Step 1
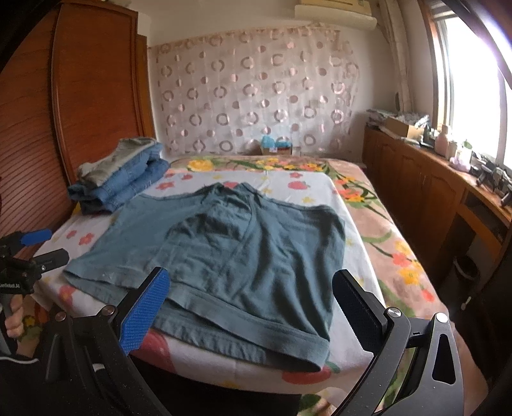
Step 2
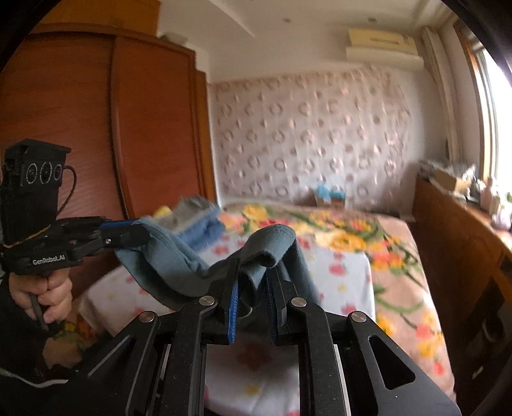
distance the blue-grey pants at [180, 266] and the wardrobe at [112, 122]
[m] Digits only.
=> 1.05
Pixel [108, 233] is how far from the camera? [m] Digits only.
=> 0.13
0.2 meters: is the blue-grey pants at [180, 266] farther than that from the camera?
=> no
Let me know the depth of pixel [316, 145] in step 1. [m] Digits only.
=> 1.97
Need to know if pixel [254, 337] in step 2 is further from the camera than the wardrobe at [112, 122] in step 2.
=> no
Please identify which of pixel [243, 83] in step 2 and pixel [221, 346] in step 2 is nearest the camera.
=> pixel [221, 346] in step 2
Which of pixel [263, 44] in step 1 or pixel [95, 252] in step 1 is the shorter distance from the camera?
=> pixel [95, 252] in step 1
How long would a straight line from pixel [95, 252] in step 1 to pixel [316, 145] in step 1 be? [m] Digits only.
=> 2.13
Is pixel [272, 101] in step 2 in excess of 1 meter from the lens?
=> yes
